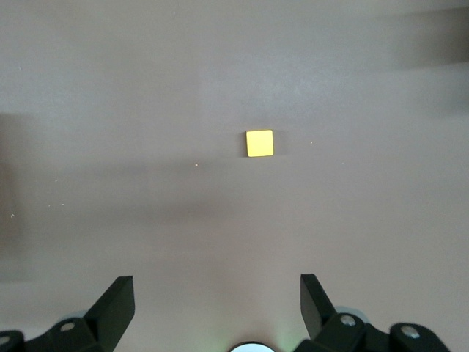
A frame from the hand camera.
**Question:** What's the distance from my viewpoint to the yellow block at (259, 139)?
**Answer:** Estimated at 555 millimeters.

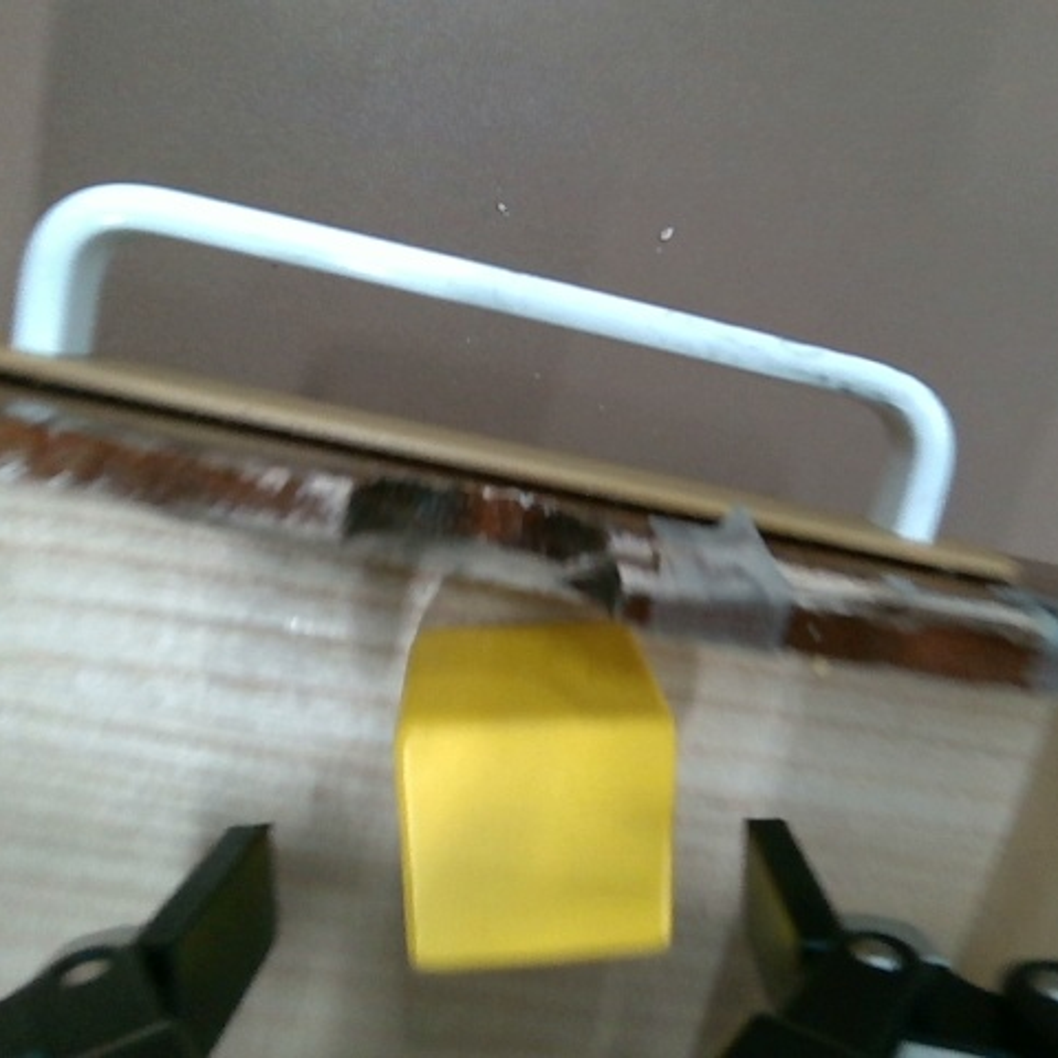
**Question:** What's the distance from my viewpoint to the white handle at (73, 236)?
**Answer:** Estimated at 133 millimeters.

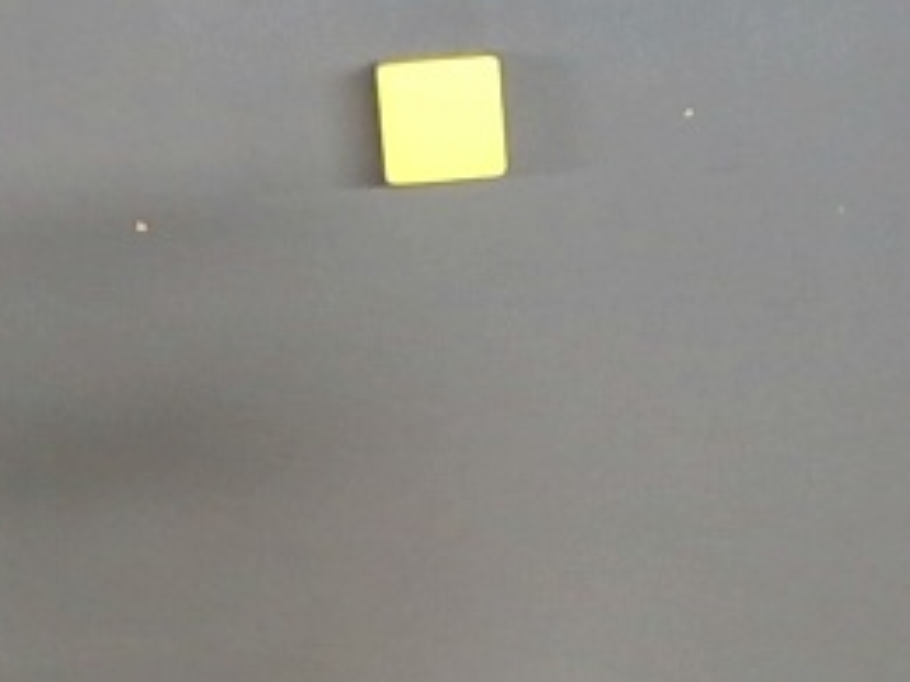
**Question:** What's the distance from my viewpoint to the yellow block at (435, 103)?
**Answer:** Estimated at 555 millimeters.

